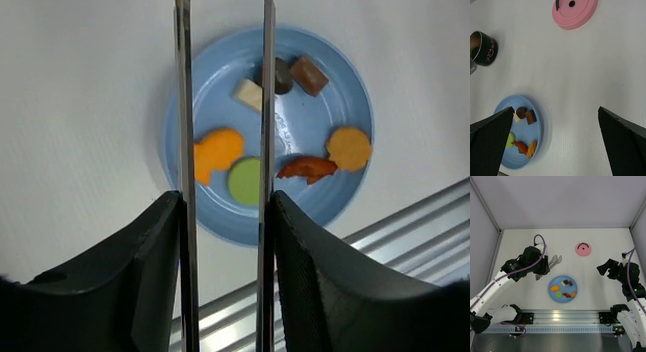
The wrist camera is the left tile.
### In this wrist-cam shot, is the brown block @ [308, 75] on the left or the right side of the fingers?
right

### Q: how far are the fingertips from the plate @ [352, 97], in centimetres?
27.2 centimetres

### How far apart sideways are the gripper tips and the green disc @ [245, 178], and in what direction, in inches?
right 0.8 inches

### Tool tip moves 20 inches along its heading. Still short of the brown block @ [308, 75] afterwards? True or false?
false

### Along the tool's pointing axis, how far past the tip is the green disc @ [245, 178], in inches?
5.4 inches

